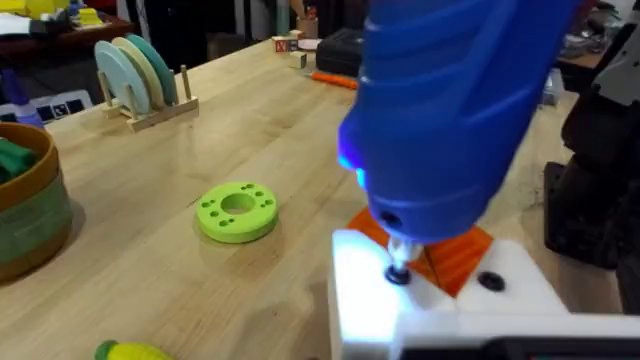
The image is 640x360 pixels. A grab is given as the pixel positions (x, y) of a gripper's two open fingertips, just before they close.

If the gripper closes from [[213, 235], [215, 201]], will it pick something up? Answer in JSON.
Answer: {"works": false, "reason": "too_narrow"}

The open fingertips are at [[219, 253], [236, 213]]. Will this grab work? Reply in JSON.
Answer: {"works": true}

